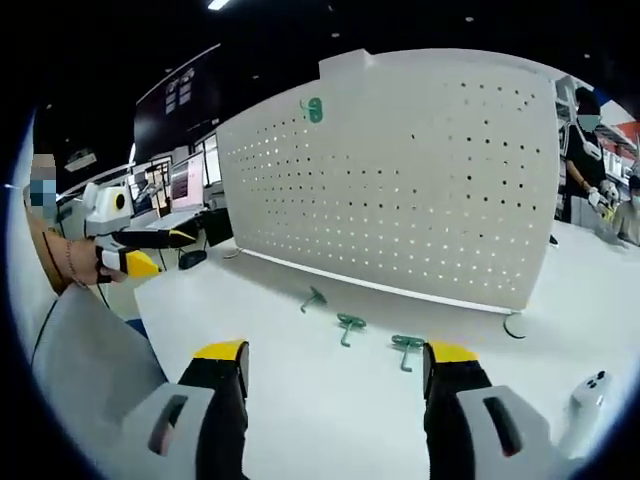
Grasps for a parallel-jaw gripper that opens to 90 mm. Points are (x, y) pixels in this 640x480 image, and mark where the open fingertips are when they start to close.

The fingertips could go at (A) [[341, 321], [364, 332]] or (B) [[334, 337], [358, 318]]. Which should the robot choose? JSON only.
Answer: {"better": "B", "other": "finger_hits_object"}

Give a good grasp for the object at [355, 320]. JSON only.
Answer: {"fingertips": [[339, 311], [345, 350]]}

